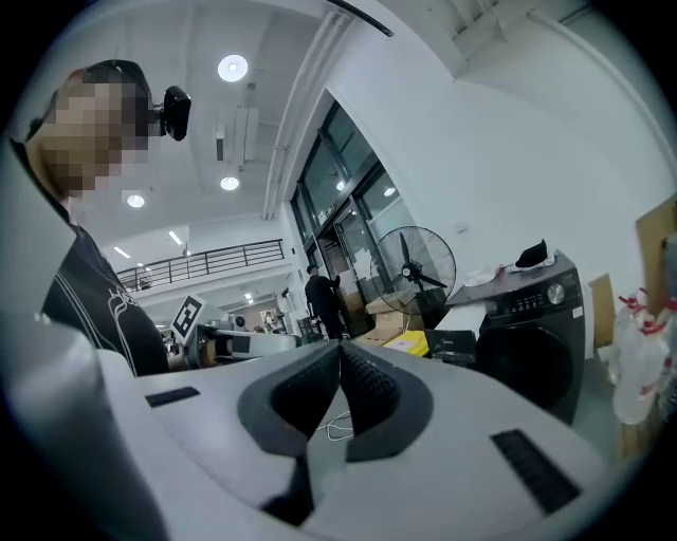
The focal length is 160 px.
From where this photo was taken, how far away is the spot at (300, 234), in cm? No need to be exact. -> 516
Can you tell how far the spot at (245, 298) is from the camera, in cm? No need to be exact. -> 527
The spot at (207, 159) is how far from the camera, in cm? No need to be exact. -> 300
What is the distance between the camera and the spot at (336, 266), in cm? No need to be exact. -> 384
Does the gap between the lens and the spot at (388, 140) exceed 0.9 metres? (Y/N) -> Y
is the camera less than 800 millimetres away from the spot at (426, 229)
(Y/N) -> N
